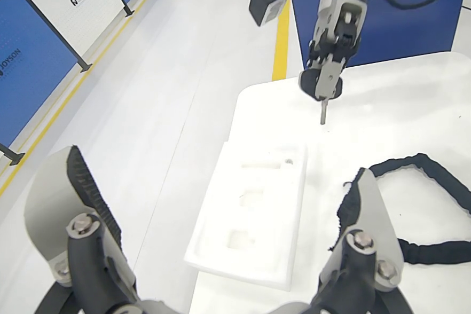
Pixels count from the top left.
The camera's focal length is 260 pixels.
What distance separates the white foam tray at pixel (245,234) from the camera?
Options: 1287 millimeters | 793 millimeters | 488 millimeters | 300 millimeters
488 millimeters

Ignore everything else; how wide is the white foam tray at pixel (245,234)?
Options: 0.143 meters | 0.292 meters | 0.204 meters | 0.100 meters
0.204 meters

